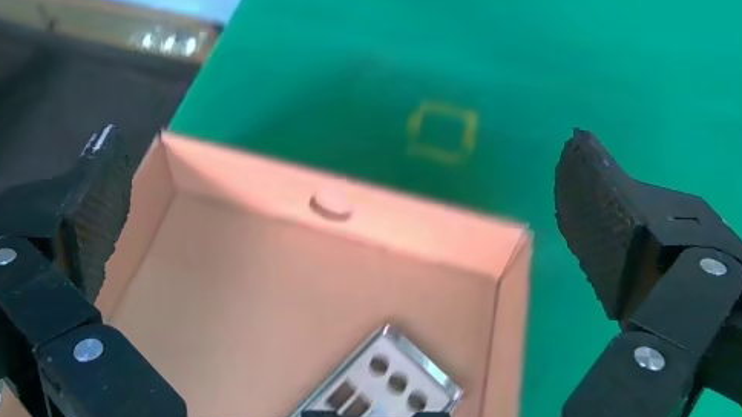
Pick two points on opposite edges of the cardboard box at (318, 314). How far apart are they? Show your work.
Real span ≈ 9.9 cm
Edge pixels: (294, 409), (353, 182)
Span in the image = √((353 − 294)² + (409 − 182)²) = 235 px
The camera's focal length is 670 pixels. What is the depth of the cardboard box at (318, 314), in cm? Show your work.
Depth = focal length × real span / span in the image = 670 × 9.9 / 235 = 28.2 cm
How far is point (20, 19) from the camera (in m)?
0.518
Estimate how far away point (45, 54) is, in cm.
49.4
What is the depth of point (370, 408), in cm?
26.9
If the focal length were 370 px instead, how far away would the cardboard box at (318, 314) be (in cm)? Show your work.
Depth = focal length × real span / span in the image = 370 × 9.9 / 235 = 15.6 cm
